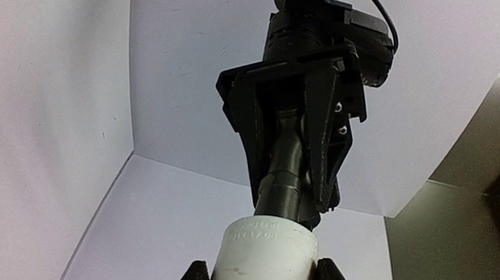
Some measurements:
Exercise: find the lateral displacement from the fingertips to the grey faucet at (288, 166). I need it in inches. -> 0.4 inches right, roughly.
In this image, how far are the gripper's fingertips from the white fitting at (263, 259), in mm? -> The fingertips are 16 millimetres from the white fitting at (263, 259).
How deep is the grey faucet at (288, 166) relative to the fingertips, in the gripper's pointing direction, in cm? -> The grey faucet at (288, 166) is 5.6 centimetres ahead.
